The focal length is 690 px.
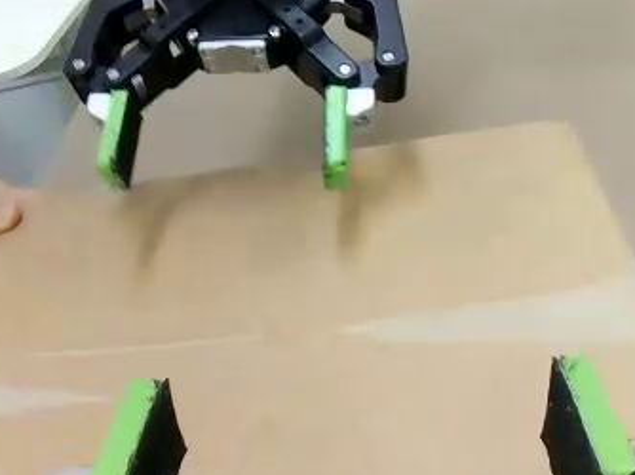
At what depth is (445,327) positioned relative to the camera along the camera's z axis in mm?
260

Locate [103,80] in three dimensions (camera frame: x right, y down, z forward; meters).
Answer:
(-0.105, -0.076, 0.320)

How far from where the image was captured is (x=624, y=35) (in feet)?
1.86

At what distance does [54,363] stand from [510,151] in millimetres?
235

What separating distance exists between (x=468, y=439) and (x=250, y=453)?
7.5 cm

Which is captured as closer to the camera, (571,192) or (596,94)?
(571,192)

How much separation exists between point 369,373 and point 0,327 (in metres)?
0.17

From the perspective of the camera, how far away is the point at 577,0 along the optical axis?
630 mm

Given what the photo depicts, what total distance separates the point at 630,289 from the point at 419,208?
10.4 cm

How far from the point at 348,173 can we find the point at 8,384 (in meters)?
0.19

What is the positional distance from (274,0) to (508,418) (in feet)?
0.72

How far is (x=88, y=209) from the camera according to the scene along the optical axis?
0.36 meters

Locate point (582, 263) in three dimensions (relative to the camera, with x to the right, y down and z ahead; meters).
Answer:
(0.108, 0.012, 0.267)

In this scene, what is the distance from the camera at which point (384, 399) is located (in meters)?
0.24

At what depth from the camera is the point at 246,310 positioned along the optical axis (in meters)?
0.28

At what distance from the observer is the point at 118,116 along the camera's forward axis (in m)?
0.31

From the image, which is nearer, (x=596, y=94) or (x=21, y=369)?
(x=21, y=369)

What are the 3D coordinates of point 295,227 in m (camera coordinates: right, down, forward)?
(-0.010, -0.005, 0.321)

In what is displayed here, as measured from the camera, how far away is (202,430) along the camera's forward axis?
24.4cm

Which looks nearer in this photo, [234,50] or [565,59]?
[234,50]

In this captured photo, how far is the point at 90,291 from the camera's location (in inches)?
12.21
